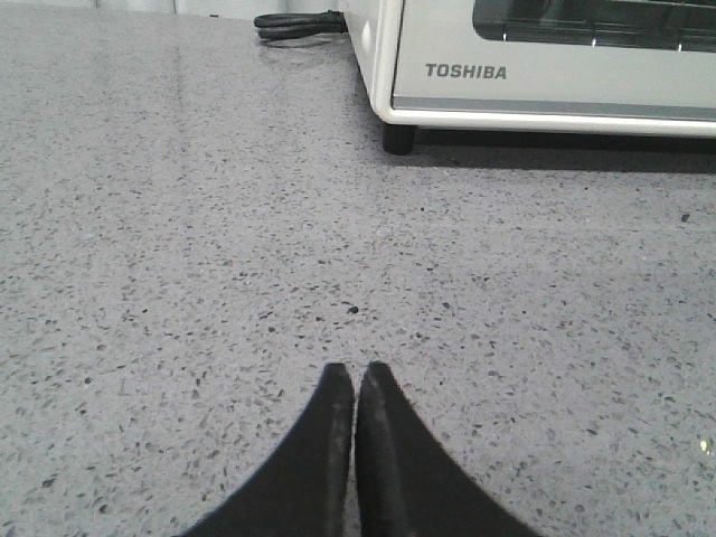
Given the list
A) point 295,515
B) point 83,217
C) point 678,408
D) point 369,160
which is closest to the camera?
point 295,515

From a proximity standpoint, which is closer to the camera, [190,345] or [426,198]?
[190,345]

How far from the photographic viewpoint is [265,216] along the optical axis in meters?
0.252

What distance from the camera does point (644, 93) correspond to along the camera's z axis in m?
0.281

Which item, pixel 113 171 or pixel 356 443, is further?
pixel 113 171

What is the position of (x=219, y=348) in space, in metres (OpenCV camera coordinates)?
(-0.046, 0.034, 0.185)

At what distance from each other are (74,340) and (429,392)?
4.65 inches

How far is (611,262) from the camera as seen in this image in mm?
237

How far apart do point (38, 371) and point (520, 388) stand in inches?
5.97

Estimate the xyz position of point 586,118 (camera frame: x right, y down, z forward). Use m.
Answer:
(0.112, -0.063, 0.273)

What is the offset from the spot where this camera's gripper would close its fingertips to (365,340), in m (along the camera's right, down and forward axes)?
(0.003, 0.000, 0.075)

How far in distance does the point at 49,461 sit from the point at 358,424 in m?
0.103

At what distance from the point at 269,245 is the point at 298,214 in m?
0.028

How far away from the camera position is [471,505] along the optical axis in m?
0.066

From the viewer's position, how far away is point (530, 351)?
0.627 ft

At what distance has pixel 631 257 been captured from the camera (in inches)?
9.45

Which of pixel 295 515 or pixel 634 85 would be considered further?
pixel 634 85

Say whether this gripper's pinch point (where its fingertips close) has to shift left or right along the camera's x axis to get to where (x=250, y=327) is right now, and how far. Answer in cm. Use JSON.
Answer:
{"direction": "left", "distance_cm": 3.8}

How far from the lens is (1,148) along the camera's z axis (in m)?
0.292

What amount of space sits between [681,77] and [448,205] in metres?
0.132

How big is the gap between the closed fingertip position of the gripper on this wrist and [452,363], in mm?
75

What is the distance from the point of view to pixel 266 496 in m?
0.068

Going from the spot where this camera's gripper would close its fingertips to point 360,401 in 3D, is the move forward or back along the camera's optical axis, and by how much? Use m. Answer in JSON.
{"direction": "back", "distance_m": 0.021}

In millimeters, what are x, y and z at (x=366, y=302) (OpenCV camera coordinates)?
(3, 21, 207)

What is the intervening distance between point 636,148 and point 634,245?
4.43 inches

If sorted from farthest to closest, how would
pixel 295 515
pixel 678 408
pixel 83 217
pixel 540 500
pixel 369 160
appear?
pixel 369 160
pixel 83 217
pixel 678 408
pixel 540 500
pixel 295 515

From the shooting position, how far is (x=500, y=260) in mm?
234
